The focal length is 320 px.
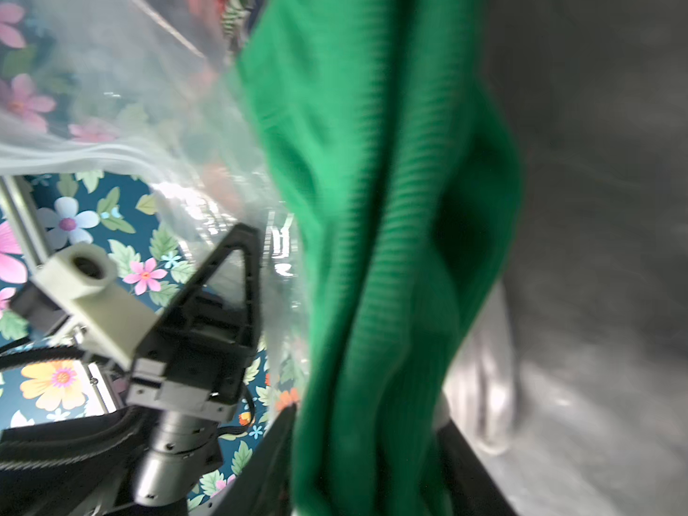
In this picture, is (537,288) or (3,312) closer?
(537,288)

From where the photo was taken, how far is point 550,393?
0.303 ft

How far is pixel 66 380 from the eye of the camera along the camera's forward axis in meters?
0.638

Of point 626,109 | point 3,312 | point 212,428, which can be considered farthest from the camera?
point 3,312

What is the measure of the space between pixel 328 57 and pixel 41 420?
88.3 centimetres

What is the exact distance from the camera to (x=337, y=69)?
60 mm

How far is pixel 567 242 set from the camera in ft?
0.241

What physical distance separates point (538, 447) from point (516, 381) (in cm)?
2.0

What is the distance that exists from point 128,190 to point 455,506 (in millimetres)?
719

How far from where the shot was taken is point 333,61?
6.1 centimetres

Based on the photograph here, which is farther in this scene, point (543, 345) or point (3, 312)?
point (3, 312)

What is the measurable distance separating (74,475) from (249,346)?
0.124 m

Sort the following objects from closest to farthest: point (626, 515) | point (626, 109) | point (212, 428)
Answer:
1. point (626, 109)
2. point (626, 515)
3. point (212, 428)

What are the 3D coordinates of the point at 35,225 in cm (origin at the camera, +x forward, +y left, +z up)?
(55.2, 53.3, 5.3)

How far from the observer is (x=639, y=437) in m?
0.072

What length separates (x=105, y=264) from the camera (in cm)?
22.0

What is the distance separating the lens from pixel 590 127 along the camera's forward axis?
2.40 inches

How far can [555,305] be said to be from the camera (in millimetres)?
82

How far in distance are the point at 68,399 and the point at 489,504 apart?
846 mm

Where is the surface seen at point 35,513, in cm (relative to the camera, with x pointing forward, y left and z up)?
(19.1, 17.8, -13.7)

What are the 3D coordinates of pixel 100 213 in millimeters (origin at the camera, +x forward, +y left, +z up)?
(605, 463, 80)

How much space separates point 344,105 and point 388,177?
1.6 centimetres

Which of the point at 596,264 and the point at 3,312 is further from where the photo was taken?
the point at 3,312
